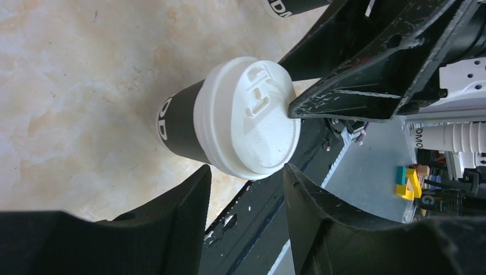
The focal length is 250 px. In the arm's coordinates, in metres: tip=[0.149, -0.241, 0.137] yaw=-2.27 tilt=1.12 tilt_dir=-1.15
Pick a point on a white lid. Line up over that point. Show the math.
White lid: at (247, 131)
Going straight down, the gripper lands at: (237, 169)
Gap right in the image ≈ 0.003 m
Gap up in the image ≈ 0.023 m
Image right, in the arm's axes = (cos(yaw), sin(yaw)) = (cos(-2.27), sin(-2.27)) = (-0.644, -0.765)
Image up, in the arm's axes = (-sin(yaw), cos(yaw)) = (0.765, -0.644)
Move = gap right × image right + gap up × image up = 0.003 × (-0.644, -0.765) + 0.023 × (0.765, -0.644) = (0.016, -0.017) m
Goal = tip + move = (0.149, -0.241) + (0.016, -0.017) = (0.165, -0.258) m
Distance to move = √(0.016² + (-0.017)²) = 0.023 m
Already lined up (within 0.02 m)? 0.023 ≥ 0.02, so no
